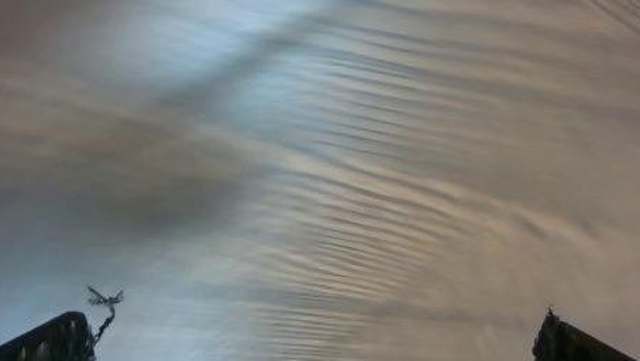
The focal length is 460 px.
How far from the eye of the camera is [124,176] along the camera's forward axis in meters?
0.18

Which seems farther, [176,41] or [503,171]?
[503,171]

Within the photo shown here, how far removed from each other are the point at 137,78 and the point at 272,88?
5.4 centimetres

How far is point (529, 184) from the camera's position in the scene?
271mm

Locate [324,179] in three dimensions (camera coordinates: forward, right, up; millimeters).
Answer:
(218, 2, 0)

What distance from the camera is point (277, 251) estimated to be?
0.720ft

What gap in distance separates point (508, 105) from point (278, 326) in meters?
0.17

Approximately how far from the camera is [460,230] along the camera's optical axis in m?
0.26

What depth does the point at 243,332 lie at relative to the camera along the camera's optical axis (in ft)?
0.74

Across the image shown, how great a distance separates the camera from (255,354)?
232 millimetres

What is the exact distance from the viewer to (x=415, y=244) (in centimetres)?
25.2

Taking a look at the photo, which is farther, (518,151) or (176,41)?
(518,151)

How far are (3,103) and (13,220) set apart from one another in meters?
0.04

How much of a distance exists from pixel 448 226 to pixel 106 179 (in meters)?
0.18

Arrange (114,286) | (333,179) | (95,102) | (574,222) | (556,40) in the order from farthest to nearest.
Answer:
(574,222) → (556,40) → (333,179) → (114,286) → (95,102)

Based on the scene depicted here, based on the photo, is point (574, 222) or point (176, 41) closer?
point (176, 41)

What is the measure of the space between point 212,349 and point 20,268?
9.1 cm

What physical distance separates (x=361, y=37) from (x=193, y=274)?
0.13m

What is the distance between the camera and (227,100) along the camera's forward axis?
0.19 meters

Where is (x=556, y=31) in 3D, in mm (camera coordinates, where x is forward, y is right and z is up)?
(245, 128, 80)

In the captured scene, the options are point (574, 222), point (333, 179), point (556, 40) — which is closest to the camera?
point (333, 179)

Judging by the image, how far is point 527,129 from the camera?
0.26 meters

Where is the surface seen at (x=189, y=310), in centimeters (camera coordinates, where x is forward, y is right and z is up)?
(21.2, -6.0, -6.0)
